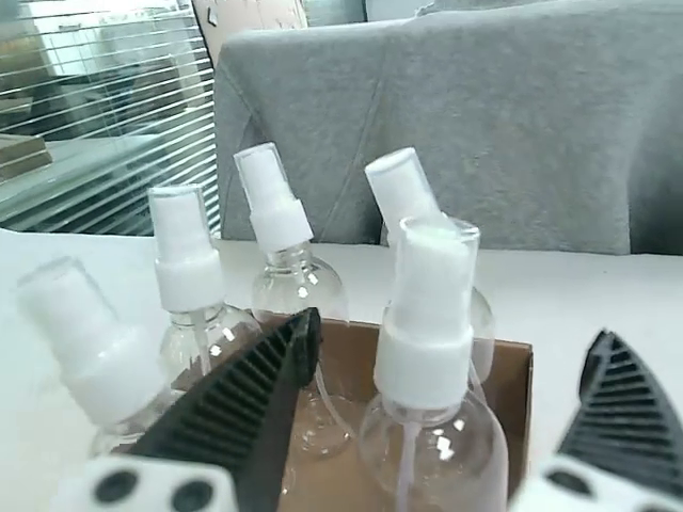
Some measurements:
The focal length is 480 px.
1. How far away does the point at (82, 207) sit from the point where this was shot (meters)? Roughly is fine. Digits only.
0.85
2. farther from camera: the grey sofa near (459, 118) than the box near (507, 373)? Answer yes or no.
yes
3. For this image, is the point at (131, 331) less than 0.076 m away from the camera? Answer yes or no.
no
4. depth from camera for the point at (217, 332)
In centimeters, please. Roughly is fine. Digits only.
17
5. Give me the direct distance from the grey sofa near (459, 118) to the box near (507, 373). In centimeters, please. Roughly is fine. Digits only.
19
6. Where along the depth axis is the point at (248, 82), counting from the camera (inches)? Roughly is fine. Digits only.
16
